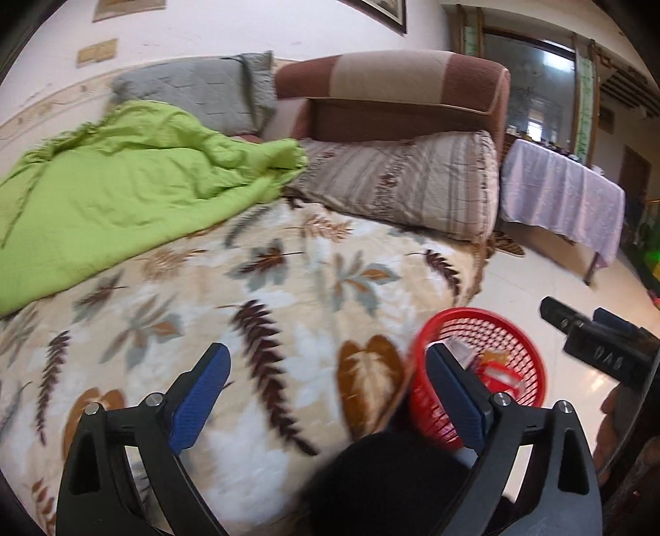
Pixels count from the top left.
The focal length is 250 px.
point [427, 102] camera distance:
570 mm
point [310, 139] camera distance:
915 mm
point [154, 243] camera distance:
495 mm
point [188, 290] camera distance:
371 mm
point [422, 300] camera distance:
389 mm
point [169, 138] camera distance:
592 mm
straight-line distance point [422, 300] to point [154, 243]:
585 mm
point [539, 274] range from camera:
1202 mm
